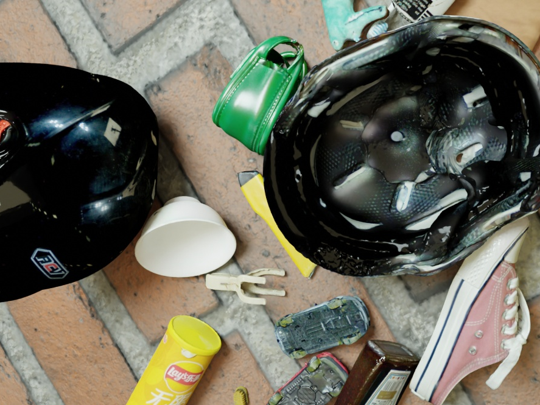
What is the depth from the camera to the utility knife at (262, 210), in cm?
68.0
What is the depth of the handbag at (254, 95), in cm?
60.5
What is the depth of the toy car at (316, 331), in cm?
67.4
